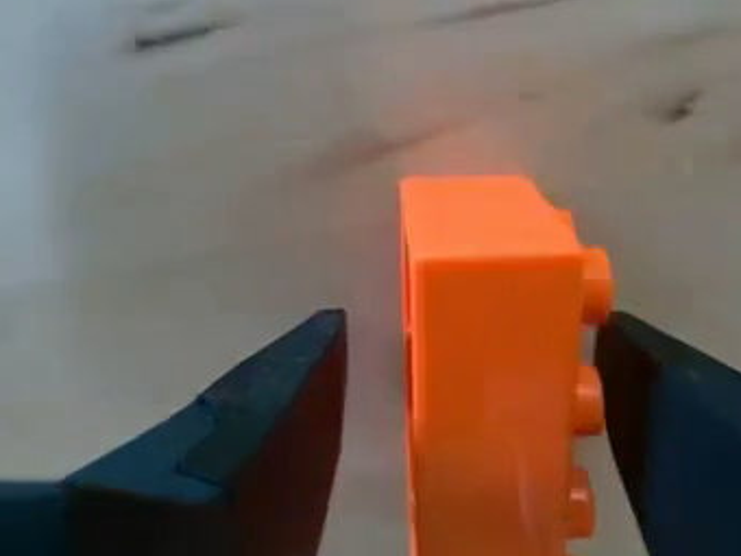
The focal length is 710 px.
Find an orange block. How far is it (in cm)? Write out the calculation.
Position in the image: (493, 380)
Opposite edges: (406, 392), (600, 392)
Apparent size = 600 − 406 = 194 px
Physical size ≈ 2.3 cm
Depth = focal length × physical size / apparent size = 710 × 2.3 / 194 = 8.4 cm
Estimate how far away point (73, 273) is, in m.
0.107
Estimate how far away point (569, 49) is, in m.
0.100
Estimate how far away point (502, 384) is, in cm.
8.2
